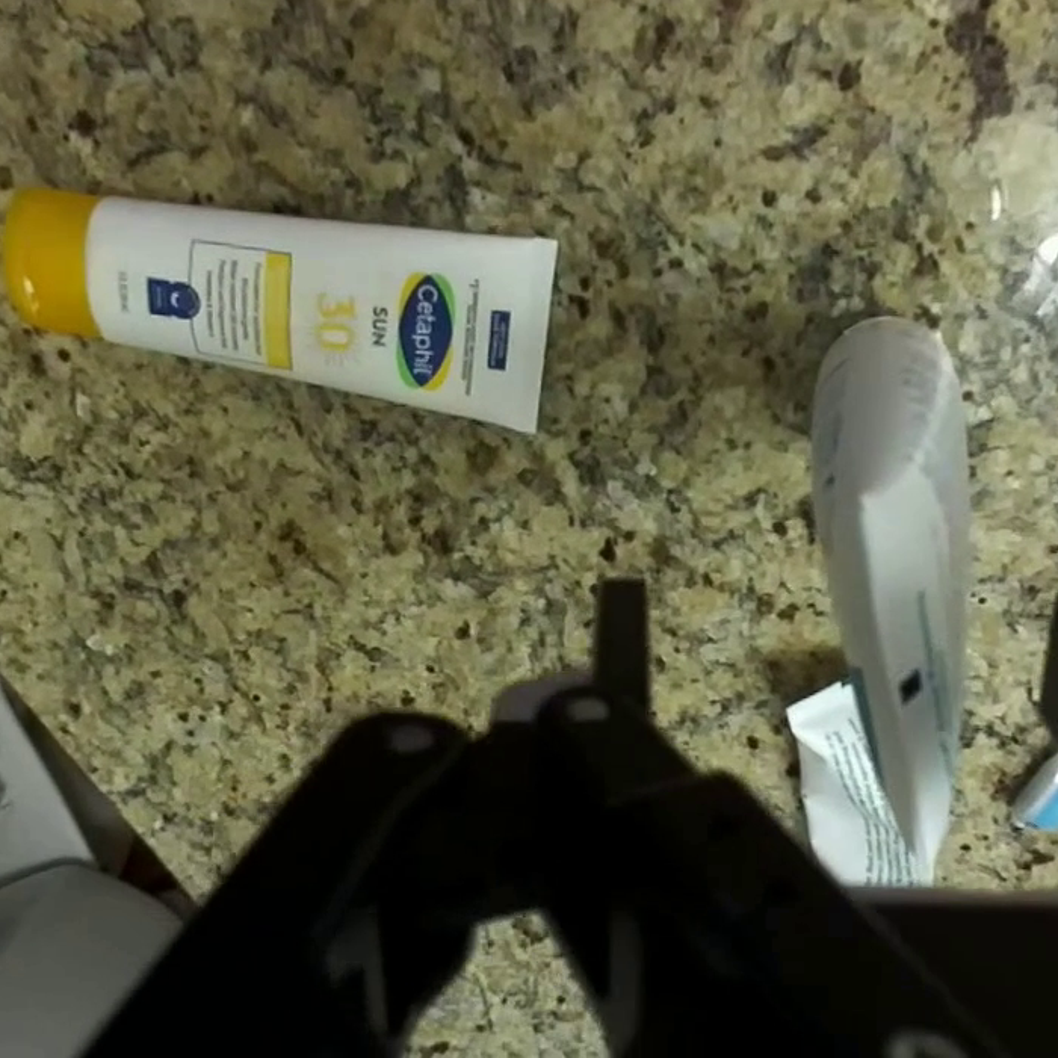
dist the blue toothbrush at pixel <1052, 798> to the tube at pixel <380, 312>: 25.8 centimeters
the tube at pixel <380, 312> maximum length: 16.1 centimeters
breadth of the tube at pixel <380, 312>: 4.6 centimeters
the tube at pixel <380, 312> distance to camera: 33.0 centimeters
